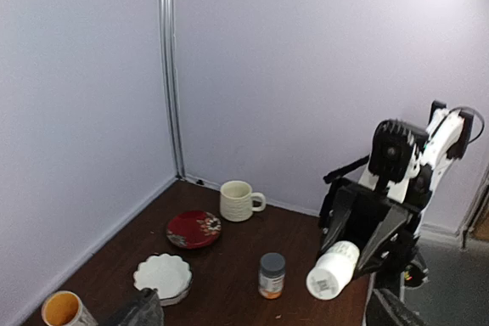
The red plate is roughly 0.153m across.
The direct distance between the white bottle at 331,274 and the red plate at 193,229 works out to 0.663m.
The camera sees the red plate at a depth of 0.782m.
